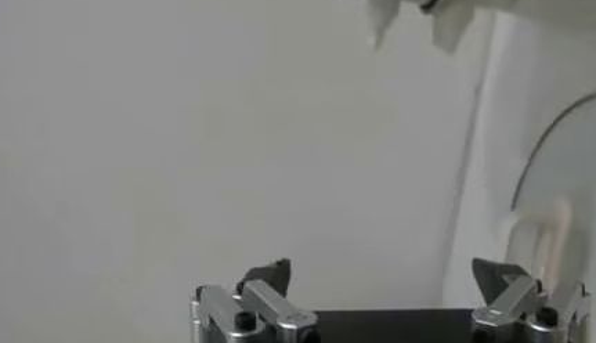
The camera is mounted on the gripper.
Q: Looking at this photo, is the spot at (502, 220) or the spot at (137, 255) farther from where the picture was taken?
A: The spot at (137, 255).
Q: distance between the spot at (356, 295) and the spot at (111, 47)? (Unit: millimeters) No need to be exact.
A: About 532 mm.
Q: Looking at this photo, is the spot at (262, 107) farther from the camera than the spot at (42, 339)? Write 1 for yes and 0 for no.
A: 0
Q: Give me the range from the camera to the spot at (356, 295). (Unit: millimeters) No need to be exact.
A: About 737 mm.
